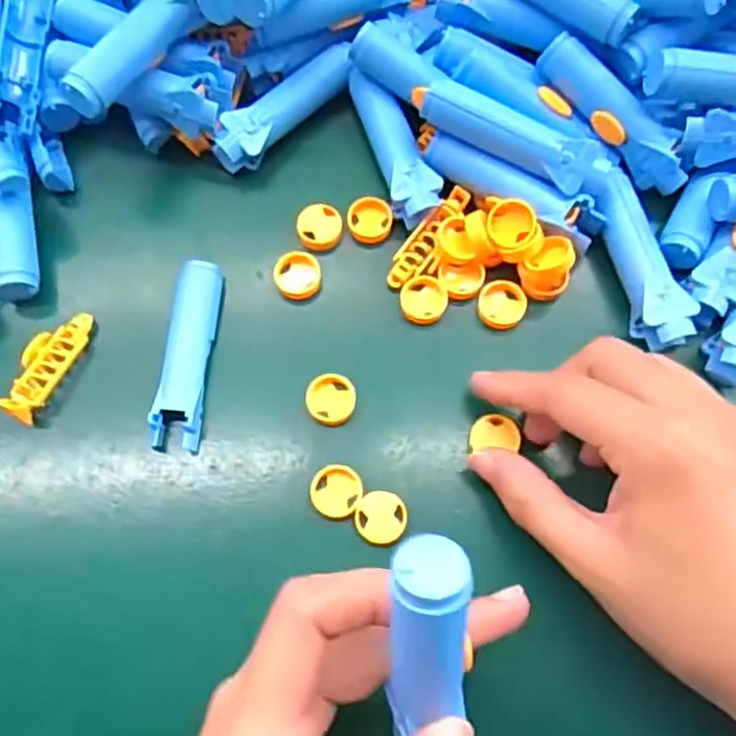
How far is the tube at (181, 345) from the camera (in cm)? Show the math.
Edge pixels: (192, 260), (163, 451)
True span ≈ 7.8 cm
Span in pixels = sqrt((192 - 163)^2 + (451 - 260)^2) = 193 px
Focal length ≈ 700 px
Distance from the camera = focal length * true span / span in pixels = 700 * 7.8 / 193 = 28.3 cm
